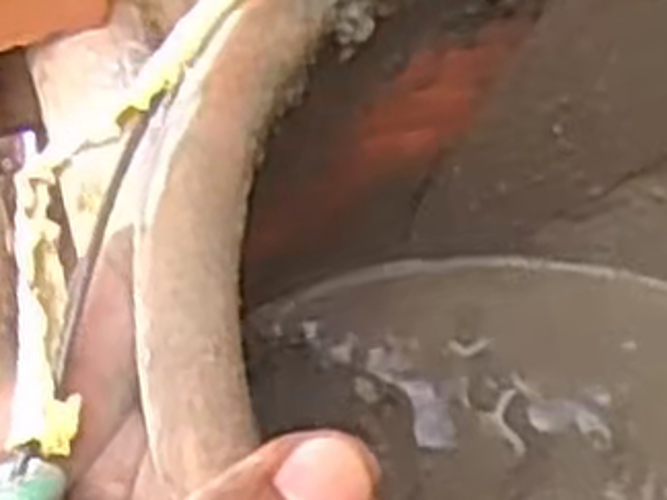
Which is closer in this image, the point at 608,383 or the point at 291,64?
the point at 291,64

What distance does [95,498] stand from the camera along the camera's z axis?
251 millimetres

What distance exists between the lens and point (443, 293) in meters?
0.46

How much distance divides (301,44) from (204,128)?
34mm

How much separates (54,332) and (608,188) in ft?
0.80

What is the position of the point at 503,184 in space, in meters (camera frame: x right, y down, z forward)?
(0.047, -0.018, 0.440)

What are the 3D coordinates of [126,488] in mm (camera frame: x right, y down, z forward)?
(-34, 40, 253)

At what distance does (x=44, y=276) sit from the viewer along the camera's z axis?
0.817 feet

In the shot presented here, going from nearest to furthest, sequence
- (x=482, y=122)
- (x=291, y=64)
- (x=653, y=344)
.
(x=291, y=64) < (x=482, y=122) < (x=653, y=344)

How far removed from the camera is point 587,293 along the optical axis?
46.2 cm

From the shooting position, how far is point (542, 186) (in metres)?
0.45

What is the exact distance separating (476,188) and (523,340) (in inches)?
1.96

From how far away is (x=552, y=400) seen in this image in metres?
0.45

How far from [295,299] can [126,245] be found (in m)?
0.19

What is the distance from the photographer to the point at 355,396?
0.45 meters

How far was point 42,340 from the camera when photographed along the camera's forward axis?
242 mm

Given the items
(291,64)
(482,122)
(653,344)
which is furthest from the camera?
(653,344)

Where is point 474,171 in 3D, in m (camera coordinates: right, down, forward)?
(0.039, -0.021, 0.433)

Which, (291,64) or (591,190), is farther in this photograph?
(591,190)

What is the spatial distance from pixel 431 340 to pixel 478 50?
0.10 metres

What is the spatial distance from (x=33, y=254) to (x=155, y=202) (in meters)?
0.03

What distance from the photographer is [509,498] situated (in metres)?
0.43

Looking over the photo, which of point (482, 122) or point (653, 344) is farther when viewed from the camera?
point (653, 344)
